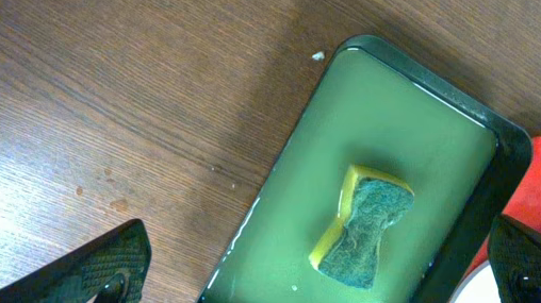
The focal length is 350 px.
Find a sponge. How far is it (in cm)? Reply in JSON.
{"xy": [376, 197], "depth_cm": 27.9}
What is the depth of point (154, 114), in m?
0.269
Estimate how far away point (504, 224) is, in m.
0.089
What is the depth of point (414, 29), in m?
0.296
